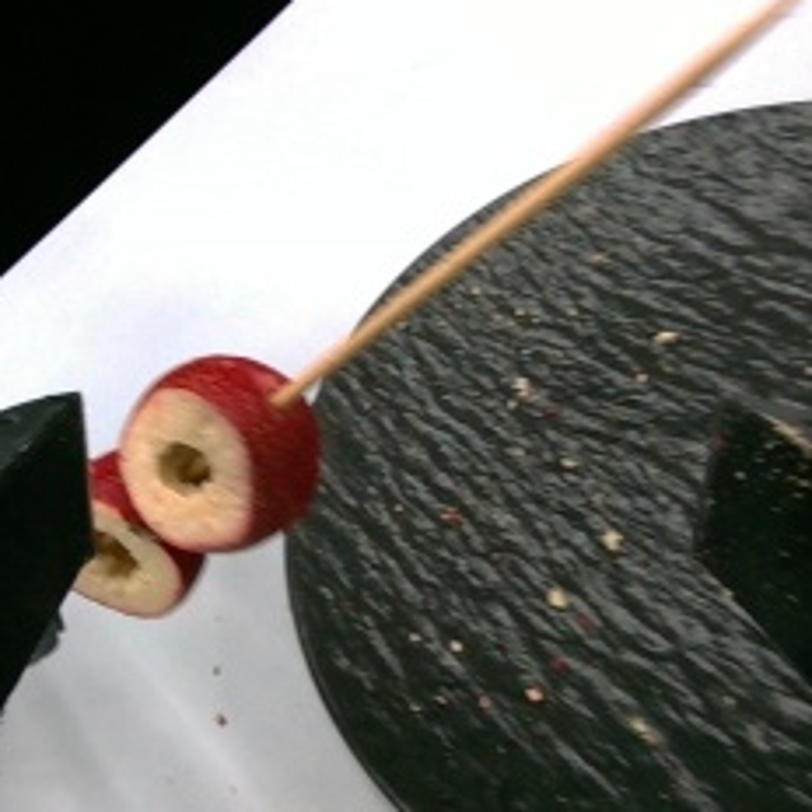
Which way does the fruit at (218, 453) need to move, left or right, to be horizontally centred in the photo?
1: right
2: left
1
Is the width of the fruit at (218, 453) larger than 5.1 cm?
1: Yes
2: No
2
